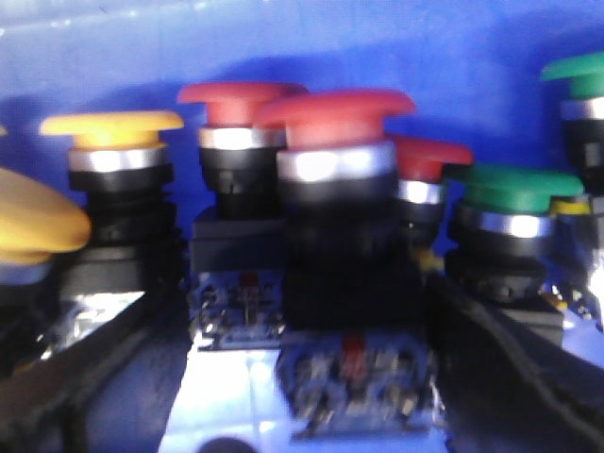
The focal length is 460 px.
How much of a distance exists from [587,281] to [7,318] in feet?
0.517

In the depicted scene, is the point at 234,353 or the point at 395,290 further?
the point at 234,353

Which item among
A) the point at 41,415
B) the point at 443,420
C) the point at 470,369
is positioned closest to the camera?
the point at 41,415

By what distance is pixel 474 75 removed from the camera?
156 mm

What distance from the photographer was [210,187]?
13.4 centimetres

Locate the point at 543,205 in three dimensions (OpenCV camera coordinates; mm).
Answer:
(67, 0, 131)

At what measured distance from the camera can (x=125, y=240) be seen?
0.132 metres

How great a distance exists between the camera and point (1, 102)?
0.152m

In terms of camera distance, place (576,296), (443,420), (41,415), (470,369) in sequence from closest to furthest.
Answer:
(41,415) < (470,369) < (443,420) < (576,296)

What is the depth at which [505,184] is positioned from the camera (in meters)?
0.126

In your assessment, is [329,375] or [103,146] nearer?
[329,375]

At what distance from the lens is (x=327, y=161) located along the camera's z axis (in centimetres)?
9.9

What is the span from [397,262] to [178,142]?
0.086 meters

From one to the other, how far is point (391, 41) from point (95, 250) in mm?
113

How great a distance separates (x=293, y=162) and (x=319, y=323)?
36 millimetres

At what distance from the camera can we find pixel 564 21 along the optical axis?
0.509 feet

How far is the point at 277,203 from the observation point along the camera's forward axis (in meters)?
0.133

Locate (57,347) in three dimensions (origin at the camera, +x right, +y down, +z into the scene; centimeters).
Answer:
(-7.1, 4.1, 13.4)

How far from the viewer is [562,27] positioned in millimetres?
155

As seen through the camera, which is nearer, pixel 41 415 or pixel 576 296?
pixel 41 415

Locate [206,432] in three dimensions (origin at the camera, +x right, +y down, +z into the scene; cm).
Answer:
(-3.5, 8.1, 16.7)

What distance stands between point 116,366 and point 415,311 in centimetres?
6.1

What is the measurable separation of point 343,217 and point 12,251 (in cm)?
7.5
